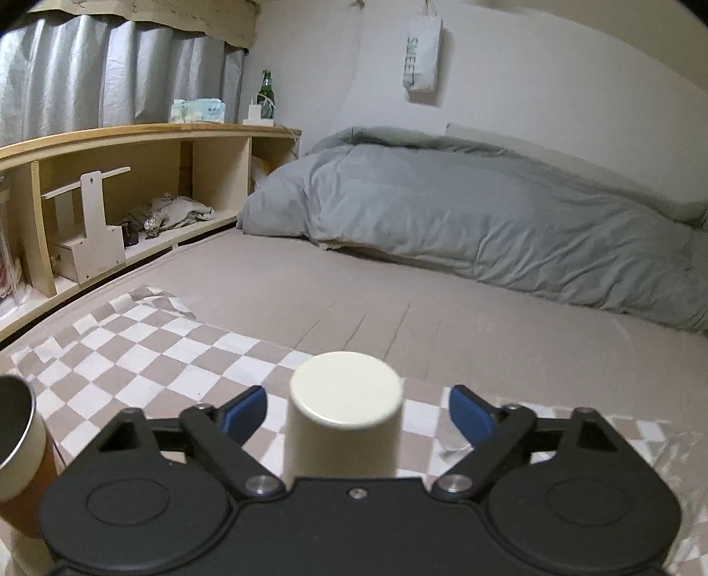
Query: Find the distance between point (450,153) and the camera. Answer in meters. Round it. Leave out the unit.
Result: 0.97
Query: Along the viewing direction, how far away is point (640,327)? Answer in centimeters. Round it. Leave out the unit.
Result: 65
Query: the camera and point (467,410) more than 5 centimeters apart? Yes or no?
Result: Yes.
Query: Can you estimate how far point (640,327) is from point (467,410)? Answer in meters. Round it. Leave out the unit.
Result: 0.90
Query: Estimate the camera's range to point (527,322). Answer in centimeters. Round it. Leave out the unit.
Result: 63
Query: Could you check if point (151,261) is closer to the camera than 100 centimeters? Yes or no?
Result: Yes.
